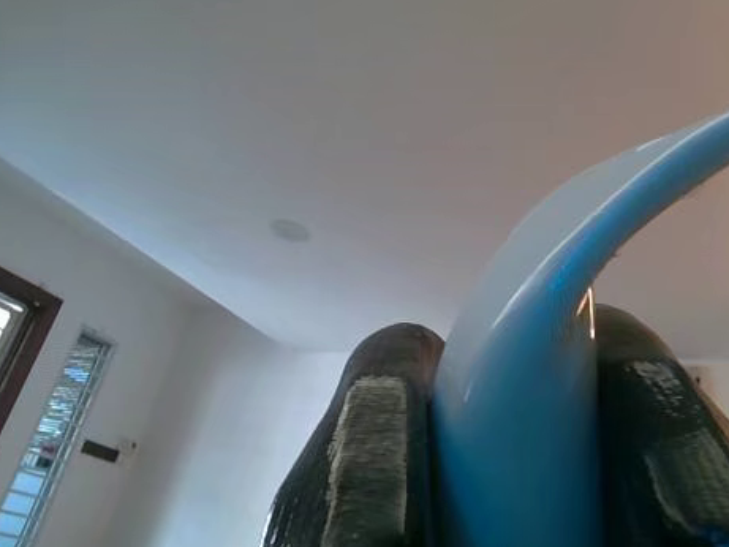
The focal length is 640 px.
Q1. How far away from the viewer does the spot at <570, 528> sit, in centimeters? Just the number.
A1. 6.3

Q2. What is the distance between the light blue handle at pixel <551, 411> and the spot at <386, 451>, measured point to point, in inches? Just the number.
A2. 0.7

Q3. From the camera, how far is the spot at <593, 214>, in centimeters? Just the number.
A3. 6.4

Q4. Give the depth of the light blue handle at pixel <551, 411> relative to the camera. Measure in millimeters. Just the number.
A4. 63

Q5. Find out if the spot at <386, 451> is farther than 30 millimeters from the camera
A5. Yep

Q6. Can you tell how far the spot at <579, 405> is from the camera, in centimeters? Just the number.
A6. 6.4

